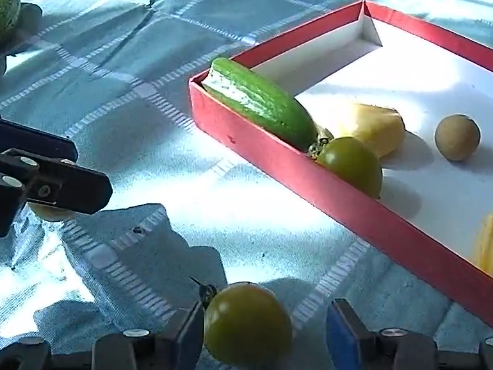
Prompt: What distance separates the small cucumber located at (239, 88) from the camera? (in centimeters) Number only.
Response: 26.9

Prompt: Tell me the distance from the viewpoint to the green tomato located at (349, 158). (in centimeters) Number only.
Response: 23.0

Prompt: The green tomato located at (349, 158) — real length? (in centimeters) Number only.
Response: 3.3

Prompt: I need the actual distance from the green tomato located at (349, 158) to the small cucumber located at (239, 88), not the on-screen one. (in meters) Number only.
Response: 0.081

